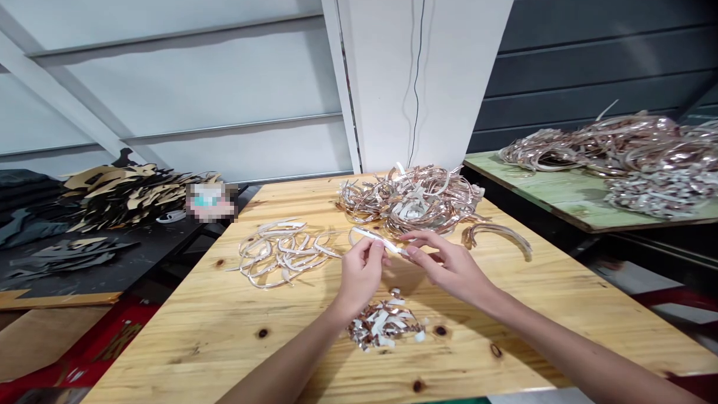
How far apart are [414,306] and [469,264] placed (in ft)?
0.46

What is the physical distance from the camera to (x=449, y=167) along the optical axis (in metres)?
0.83

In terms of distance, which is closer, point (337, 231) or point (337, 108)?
point (337, 231)

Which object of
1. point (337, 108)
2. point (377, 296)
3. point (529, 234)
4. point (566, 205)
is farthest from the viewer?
point (337, 108)

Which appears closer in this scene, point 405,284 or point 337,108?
point 405,284

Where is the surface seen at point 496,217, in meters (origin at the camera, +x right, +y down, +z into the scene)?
(0.349, 0.053, 0.483)

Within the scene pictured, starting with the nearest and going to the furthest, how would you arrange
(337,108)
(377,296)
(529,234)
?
1. (377,296)
2. (529,234)
3. (337,108)

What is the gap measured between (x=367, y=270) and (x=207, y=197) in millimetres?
653

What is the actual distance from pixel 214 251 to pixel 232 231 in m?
0.08

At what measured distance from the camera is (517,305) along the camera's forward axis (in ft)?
0.72

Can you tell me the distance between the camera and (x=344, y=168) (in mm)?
830

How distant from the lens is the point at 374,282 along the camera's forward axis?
0.25 metres

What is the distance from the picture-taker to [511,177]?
61.7 cm

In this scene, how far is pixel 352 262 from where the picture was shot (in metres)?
0.26

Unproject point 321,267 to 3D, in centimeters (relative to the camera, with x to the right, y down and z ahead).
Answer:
(-7.9, 18.4, 38.1)

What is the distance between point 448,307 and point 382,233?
0.23 metres

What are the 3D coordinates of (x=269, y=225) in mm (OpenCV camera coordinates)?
(-254, 88, 517)

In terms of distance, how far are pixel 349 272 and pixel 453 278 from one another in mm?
132

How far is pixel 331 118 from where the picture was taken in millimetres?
703

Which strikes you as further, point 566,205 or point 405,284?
point 566,205

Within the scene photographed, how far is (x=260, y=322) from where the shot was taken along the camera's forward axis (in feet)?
0.96

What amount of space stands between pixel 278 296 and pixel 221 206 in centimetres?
45.9

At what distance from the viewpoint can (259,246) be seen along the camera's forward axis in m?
0.45
